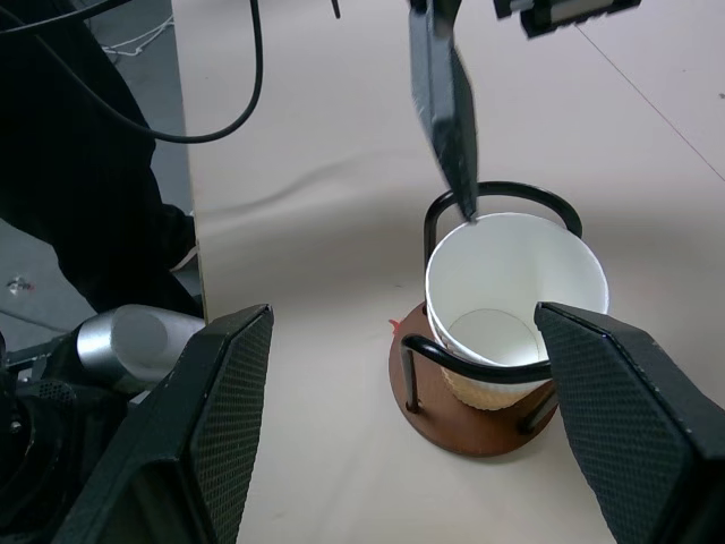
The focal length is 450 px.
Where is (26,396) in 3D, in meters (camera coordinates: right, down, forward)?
(-0.247, 0.092, 0.330)

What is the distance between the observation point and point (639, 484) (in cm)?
6.7

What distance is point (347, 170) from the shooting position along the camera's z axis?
37.8cm

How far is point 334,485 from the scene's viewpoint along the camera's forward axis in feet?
0.868

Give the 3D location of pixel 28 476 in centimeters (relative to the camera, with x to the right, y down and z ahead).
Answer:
(-22.3, 13.8, 30.0)

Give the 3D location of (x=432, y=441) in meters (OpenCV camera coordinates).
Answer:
(0.045, 0.101, 0.268)

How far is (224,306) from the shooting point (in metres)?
0.330

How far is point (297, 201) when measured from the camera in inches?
14.50

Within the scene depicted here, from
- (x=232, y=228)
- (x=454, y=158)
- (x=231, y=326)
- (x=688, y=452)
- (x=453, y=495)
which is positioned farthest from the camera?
(x=232, y=228)

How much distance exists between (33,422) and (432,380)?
27.9 centimetres

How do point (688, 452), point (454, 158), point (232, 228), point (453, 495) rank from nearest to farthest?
point (688, 452) < point (454, 158) < point (453, 495) < point (232, 228)

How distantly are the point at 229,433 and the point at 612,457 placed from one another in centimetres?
6.3

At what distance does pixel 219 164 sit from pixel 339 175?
11.1 cm

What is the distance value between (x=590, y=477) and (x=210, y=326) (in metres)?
0.076

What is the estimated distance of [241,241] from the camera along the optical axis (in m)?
0.356

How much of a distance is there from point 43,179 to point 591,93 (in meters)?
0.676

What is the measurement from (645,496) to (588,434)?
1.6cm

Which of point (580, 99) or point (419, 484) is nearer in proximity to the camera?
point (419, 484)

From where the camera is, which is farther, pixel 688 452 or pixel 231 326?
pixel 231 326

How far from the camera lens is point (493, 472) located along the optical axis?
0.258 m

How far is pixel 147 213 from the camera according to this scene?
0.843m

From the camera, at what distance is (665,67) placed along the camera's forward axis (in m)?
0.405

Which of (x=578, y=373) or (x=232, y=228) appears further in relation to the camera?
(x=232, y=228)
